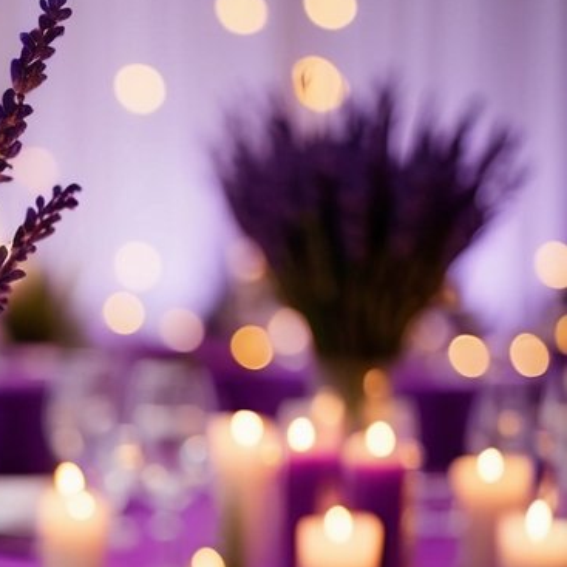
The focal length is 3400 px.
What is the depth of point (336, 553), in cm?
270.3
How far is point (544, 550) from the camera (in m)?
2.828
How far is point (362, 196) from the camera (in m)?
3.186
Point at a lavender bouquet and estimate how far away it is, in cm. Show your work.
Position in the image: (360, 210)
Edge pixels: (237, 218), (519, 184)
Apparent size = √((519 − 237)² + (218 − 184)²) = 284 px
Real size ≈ 27.0 cm
Distance = focal length × real size / apparent size = 3400 × 27.0 / 284 = 323.2 cm
